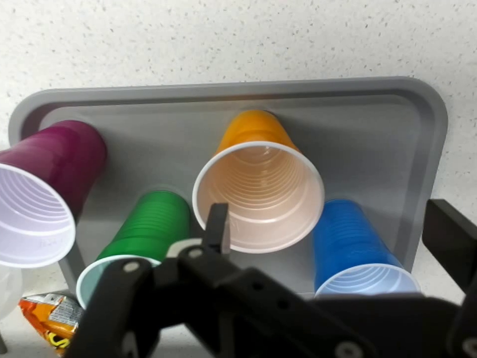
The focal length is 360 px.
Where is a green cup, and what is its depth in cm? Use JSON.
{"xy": [154, 226], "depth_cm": 32.3}
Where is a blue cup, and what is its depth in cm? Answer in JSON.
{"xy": [357, 266], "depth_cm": 29.1}
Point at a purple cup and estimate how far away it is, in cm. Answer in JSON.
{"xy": [11, 195], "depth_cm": 30.2}
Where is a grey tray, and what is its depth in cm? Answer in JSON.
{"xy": [364, 125], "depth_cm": 35.8}
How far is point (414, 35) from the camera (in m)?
0.319
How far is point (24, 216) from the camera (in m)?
0.306
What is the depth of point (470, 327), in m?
0.074
